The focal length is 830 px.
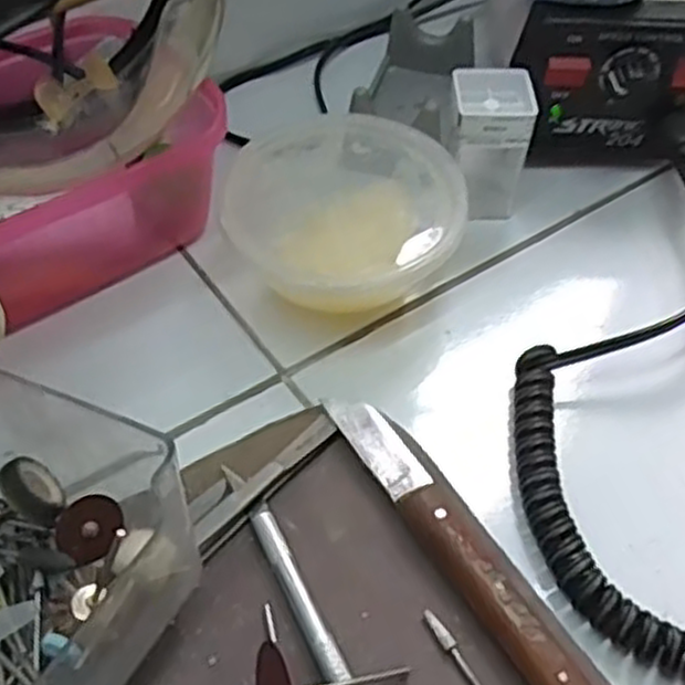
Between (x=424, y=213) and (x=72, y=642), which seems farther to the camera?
(x=424, y=213)

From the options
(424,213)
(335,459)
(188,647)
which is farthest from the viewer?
(424,213)

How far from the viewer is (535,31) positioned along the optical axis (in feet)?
1.240

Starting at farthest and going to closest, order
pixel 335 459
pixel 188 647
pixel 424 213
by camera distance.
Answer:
pixel 424 213, pixel 335 459, pixel 188 647

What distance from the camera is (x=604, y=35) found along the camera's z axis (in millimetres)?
373

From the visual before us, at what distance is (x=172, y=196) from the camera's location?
1.202 ft

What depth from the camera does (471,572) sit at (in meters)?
0.276

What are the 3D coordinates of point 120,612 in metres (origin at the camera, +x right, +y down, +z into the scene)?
(-0.068, 0.083, 0.256)

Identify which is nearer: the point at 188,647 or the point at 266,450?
the point at 188,647

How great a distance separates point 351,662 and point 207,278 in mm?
181

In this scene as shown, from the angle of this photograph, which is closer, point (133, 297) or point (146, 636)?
point (146, 636)

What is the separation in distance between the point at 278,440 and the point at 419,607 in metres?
0.083

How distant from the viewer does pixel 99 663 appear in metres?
0.247

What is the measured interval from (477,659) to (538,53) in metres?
0.265

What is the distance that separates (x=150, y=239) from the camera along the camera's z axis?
0.369 meters

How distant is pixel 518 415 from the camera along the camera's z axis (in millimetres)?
323

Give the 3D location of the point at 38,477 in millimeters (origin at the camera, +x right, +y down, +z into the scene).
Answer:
(-102, 46, 282)

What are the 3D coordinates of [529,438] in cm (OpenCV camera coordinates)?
(7.1, 3.6, 31.2)

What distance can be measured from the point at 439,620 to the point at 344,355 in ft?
0.395

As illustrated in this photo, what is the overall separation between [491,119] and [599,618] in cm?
20.8

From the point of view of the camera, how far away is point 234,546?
293 mm

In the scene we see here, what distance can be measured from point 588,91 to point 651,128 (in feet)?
0.136

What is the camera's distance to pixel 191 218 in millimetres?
377
